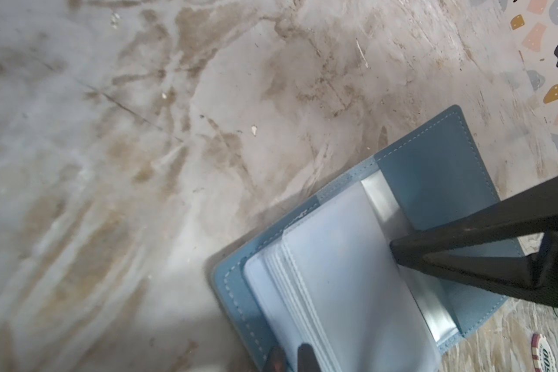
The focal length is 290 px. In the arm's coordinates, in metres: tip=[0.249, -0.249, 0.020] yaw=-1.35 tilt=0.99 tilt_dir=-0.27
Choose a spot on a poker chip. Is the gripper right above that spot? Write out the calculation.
Poker chip: at (540, 350)
Where the gripper would land: (268, 364)
Offset right in the picture ≈ 0.260 m
Offset up in the picture ≈ -0.011 m (as if seen from straight overhead; perspective puts the point's pixel above the landing spot)
Picture right, in the arm's axes = (cos(yaw), sin(yaw)) = (cos(-1.35), sin(-1.35)) = (0.219, -0.976)
Picture up, in the arm's axes = (-sin(yaw), cos(yaw)) = (0.976, 0.219)
Move = offset right * picture right + offset up * picture up = 0.260 * (0.219, -0.976) + (-0.011) * (0.976, 0.219) = (0.046, -0.256) m
New position = tip + move = (0.249, -0.249) + (0.046, -0.256) = (0.295, -0.505) m
Length of the move = sqrt(0.046^2 + (-0.256)^2) = 0.260 m
Lined up (within 0.02 m)? 0.260 >= 0.02, so no
